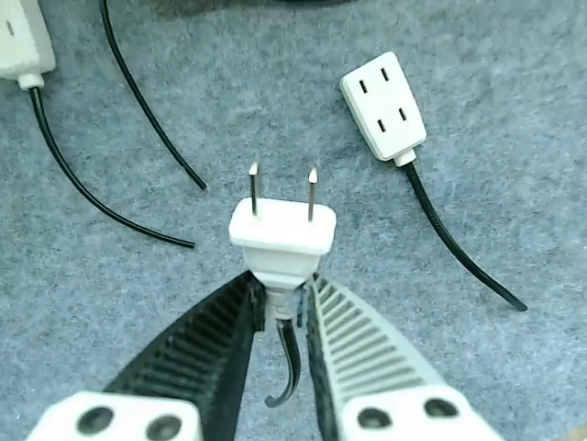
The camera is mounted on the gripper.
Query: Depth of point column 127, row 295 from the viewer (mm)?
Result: 252
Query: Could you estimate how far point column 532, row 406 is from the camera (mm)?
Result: 271
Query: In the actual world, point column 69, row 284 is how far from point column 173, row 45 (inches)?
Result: 6
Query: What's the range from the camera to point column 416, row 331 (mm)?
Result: 259
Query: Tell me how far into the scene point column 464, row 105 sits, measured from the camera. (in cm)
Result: 23
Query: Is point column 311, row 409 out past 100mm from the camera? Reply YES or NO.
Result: YES
